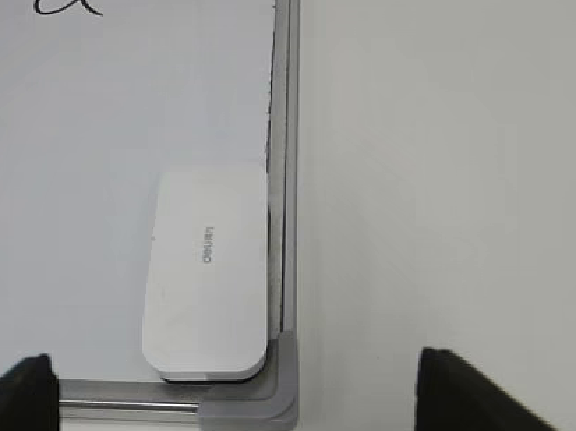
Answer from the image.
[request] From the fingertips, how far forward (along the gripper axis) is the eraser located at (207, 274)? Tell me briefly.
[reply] Estimated 21.5 cm.
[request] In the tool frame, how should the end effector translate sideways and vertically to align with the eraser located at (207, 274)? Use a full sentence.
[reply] It's 1.0 cm left and 7.9 cm down in the gripper's frame.
